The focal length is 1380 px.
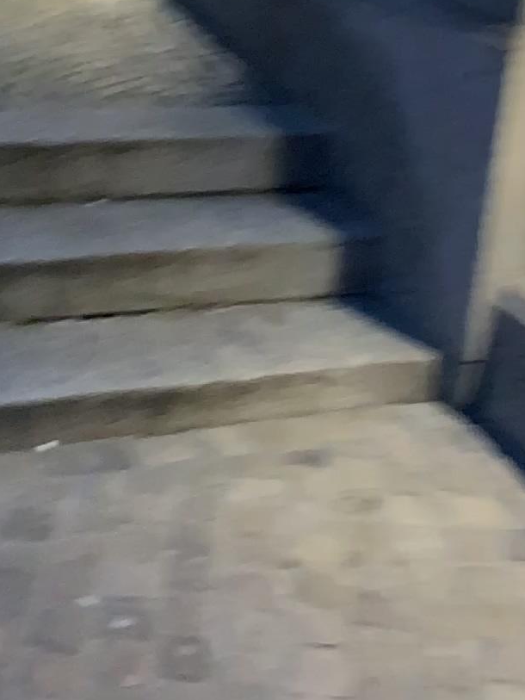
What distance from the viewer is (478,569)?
2308 mm

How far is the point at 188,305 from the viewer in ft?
9.45

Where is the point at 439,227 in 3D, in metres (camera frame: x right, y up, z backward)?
(0.36, 0.25, -2.84)

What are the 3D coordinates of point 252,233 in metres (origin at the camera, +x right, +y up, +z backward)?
(-0.02, 0.24, -2.86)

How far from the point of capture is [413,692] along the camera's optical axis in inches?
79.5

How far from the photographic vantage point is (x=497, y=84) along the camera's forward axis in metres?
2.70

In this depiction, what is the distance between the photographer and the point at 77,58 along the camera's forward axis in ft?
12.0

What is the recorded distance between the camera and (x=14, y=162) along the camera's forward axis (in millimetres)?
2958

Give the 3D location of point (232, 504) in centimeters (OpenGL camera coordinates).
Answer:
(-5, -26, -242)

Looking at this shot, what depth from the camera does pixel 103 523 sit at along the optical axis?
2.32 m

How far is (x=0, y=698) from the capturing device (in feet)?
6.27

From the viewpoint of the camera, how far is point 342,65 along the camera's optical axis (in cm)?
273
